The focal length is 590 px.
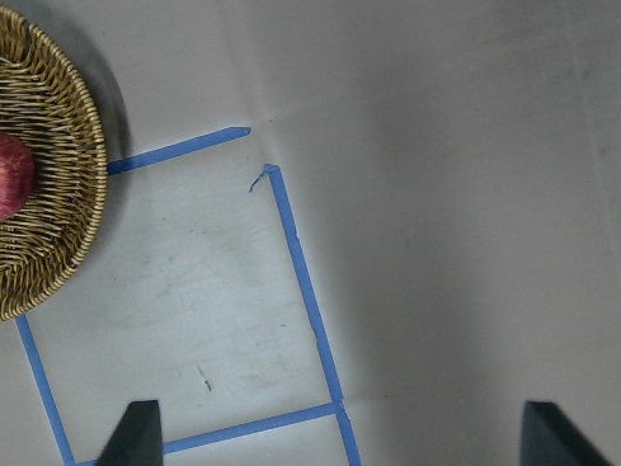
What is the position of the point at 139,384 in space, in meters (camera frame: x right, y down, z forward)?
(-0.143, 0.126, 0.485)

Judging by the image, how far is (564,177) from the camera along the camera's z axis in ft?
1.502

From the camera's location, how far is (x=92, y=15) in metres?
0.446

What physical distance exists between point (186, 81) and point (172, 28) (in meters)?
0.042

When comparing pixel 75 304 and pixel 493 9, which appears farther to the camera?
pixel 75 304

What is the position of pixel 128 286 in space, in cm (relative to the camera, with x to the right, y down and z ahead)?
(-14.8, 4.4, 47.4)

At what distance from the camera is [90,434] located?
1.615 ft

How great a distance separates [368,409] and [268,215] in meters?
0.179

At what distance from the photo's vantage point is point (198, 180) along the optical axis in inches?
18.20

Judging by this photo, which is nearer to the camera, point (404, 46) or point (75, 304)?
point (404, 46)

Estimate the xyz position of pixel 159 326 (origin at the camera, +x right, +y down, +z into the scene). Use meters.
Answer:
(-0.124, 0.077, 0.479)

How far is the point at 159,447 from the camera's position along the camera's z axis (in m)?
0.146

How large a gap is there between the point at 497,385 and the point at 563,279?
0.099m

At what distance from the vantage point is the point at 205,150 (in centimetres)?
45.9

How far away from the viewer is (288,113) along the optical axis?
1.490 feet

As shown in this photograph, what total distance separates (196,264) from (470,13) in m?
0.286

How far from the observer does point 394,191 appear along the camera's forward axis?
461 mm

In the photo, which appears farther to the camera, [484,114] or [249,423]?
[249,423]

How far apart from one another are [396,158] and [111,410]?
1.032 feet

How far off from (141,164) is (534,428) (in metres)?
0.384

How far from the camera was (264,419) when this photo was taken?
1.601ft
